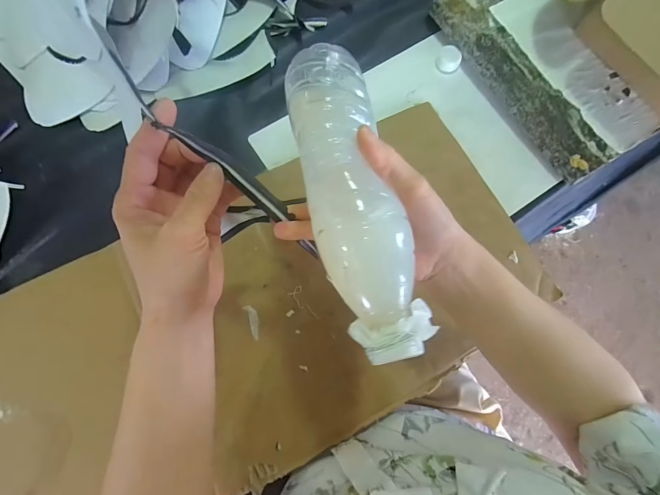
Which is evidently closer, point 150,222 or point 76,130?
point 150,222

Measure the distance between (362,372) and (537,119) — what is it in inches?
14.37

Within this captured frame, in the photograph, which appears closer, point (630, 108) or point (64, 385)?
point (64, 385)

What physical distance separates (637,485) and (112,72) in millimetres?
611

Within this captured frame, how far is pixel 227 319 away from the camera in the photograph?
34.6 cm

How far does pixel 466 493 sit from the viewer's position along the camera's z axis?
0.657 feet

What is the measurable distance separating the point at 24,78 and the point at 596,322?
159.3cm

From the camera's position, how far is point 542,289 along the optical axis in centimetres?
37.8

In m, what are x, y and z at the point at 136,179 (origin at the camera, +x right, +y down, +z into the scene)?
(-0.127, -0.045, 0.219)

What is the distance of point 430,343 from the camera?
0.349 metres

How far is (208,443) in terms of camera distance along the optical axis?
25.2 cm

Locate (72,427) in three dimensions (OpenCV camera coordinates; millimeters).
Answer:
(-259, 180, 334)

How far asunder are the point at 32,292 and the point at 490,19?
0.642 m

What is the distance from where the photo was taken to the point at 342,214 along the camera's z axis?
0.204m

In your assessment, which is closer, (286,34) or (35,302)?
(35,302)

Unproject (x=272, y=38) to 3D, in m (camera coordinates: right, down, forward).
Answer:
(-0.078, -0.281, 0.447)

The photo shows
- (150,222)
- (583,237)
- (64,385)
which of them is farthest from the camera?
(583,237)

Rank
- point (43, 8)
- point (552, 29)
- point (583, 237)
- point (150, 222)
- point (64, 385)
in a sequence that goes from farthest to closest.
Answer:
point (583, 237) > point (552, 29) > point (43, 8) > point (64, 385) > point (150, 222)

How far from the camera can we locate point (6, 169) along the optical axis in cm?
38.7

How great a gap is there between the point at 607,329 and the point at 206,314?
142.6 centimetres

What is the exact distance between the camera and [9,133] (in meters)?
0.376

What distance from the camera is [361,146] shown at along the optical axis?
219 millimetres

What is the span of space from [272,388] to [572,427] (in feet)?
0.860
